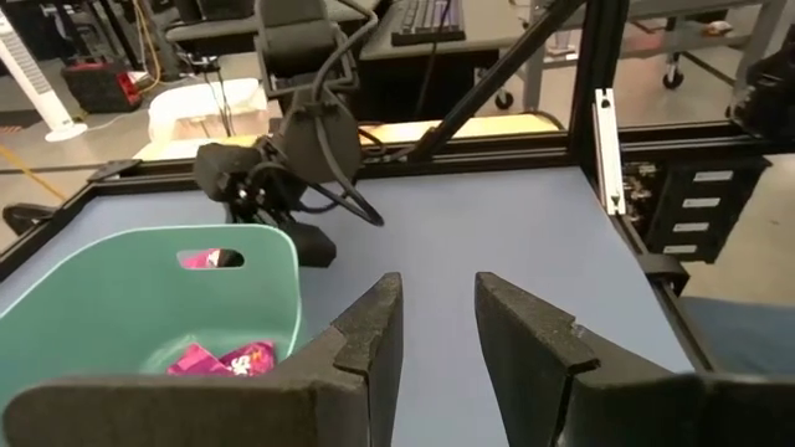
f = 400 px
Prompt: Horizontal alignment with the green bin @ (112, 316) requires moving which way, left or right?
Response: left

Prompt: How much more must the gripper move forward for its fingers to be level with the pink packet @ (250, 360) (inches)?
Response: 7.3 inches

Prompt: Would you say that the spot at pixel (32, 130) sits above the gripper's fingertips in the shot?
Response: yes

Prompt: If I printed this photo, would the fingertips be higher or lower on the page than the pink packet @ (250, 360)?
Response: higher

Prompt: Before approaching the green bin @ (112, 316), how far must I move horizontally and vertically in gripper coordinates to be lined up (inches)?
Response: left 9.9 inches / down 5.0 inches

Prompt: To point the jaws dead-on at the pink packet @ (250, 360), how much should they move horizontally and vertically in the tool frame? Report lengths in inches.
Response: left 5.5 inches / down 6.6 inches

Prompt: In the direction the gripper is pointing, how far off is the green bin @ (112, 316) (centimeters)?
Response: 18.9 centimeters

